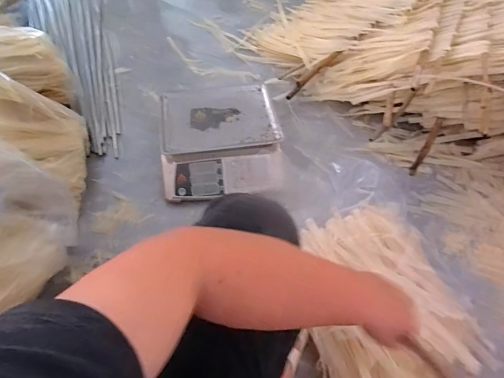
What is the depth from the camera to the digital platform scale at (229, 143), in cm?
96.5
